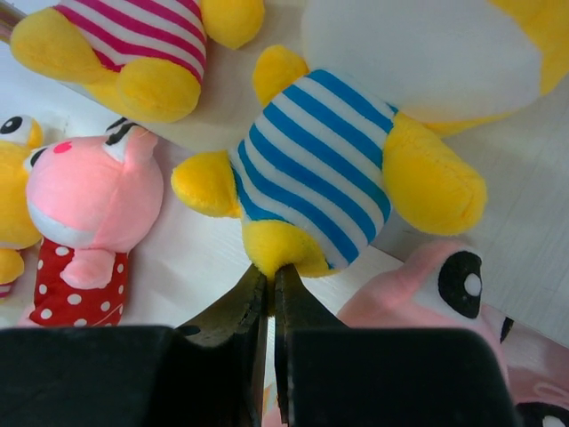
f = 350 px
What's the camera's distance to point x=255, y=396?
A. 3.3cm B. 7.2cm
B
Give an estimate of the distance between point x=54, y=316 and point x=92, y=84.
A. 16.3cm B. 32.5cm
A
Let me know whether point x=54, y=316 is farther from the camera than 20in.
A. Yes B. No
B
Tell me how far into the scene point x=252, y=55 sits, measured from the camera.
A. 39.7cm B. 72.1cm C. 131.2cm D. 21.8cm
D
